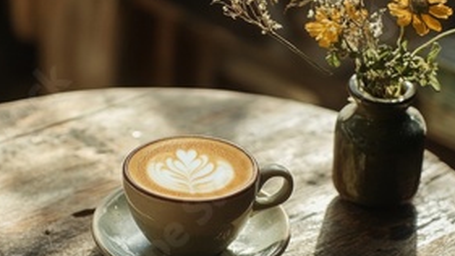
Could you tell me whether the green ceramic vase located at (378, 148) would fit into a gap 2.9 cm wide? True or false?
false

Please estimate how far the white coffee cup located at (196, 193) lies from the green ceramic vase located at (378, 148). [centimeters] Digits only.
16.6

